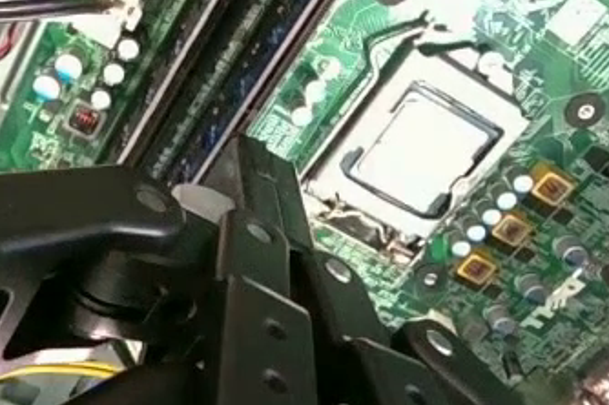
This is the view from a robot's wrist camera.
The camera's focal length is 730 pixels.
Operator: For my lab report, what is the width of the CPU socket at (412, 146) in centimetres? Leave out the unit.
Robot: 5.6
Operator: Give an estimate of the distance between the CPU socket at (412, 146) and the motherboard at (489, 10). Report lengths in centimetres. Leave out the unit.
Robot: 4.5
